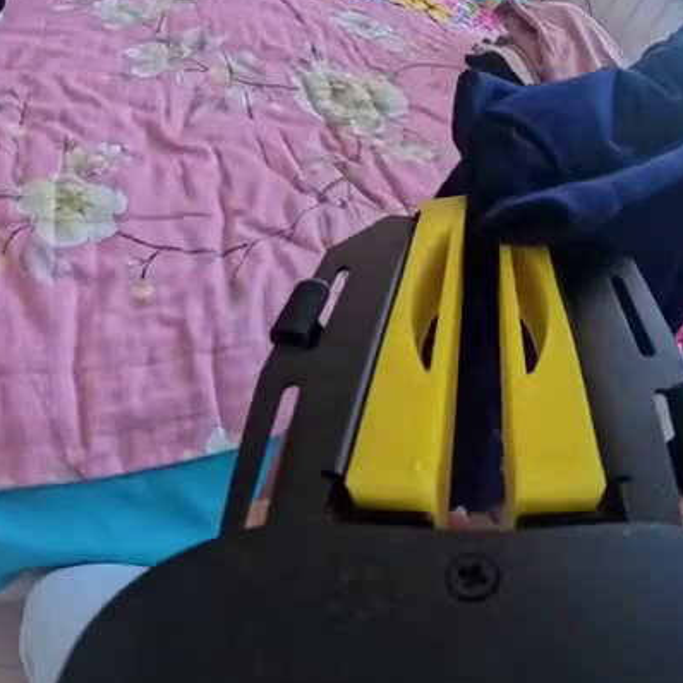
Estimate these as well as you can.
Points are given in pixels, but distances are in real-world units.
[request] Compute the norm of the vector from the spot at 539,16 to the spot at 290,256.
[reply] I'd say 799 mm.
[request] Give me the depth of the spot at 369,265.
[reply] 100 mm, roughly.
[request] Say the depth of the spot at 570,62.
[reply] The depth is 744 mm.
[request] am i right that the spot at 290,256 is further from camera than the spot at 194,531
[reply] Yep
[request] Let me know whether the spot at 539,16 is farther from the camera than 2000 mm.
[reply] Nope
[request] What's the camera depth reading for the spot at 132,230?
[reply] Somewhere near 436 mm.
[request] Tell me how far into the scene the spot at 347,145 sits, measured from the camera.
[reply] The camera is 606 mm from the spot at 347,145.
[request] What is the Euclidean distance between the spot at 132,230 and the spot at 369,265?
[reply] roughly 400 mm
